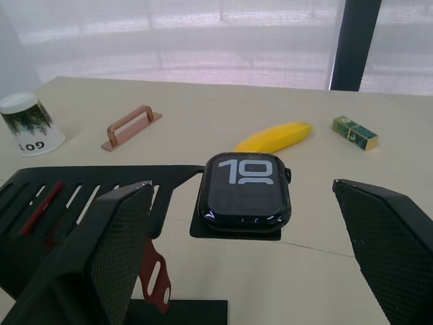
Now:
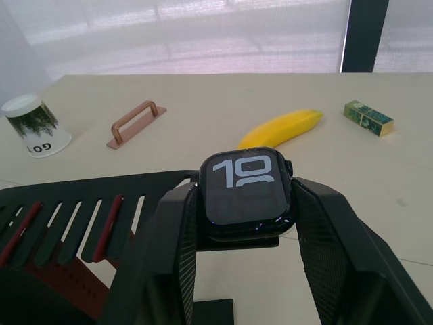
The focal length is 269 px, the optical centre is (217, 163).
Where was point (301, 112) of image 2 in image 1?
[293, 124]
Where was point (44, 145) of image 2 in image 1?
[37, 143]
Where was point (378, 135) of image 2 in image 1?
[364, 149]
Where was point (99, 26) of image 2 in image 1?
[97, 32]
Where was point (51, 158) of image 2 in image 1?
[42, 157]
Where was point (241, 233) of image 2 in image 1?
moved
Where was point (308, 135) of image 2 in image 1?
[299, 146]
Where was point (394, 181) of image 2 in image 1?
hidden
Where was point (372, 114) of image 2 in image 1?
[358, 129]
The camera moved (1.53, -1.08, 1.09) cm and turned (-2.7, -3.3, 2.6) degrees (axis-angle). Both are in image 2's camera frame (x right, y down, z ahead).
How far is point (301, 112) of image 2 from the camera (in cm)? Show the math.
Match in image 1: (293, 124)
Lens distortion: small
Corrected for the turn = (293, 124) rotated by (2.7, 3.3, -2.6) degrees = (309, 106)
Parallax in x = 309 - 301 = 8 px, too small to triangulate
Estimated depth ≈ 42.0 cm
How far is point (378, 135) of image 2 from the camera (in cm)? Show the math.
Match in image 1: (364, 149)
Lens distortion: small
Corrected for the turn = (364, 149) rotated by (2.7, 3.3, -2.6) degrees = (384, 128)
Parallax in y = 128 - 135 = -7 px, too small to triangulate
Estimated depth ≈ 39.2 cm
